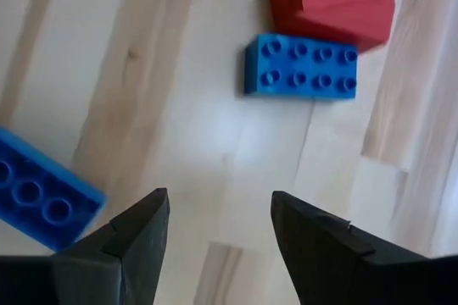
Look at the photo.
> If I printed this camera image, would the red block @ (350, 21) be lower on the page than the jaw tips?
no
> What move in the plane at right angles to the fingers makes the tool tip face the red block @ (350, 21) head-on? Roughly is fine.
right 8 centimeters, up 7 centimeters
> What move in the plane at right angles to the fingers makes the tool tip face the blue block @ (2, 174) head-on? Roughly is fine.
left 10 centimeters, up 0 centimeters
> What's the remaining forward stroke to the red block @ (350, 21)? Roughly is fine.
7 centimeters
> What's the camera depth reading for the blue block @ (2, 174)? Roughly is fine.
13 centimeters
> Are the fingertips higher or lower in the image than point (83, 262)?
higher
